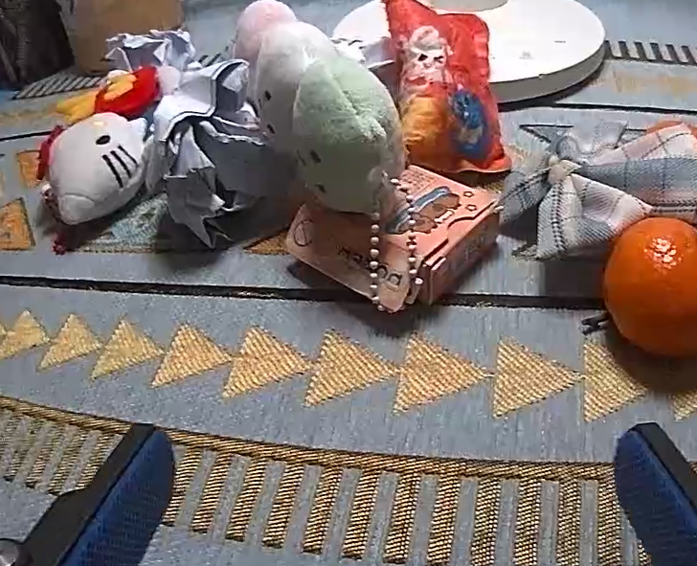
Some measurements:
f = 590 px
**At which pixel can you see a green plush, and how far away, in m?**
(350, 140), 0.164 meters

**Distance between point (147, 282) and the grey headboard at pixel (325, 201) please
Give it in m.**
not in frame

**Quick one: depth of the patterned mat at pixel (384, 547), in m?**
0.138

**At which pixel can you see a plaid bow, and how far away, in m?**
(585, 188), 0.180 meters

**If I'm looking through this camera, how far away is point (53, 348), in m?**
0.206

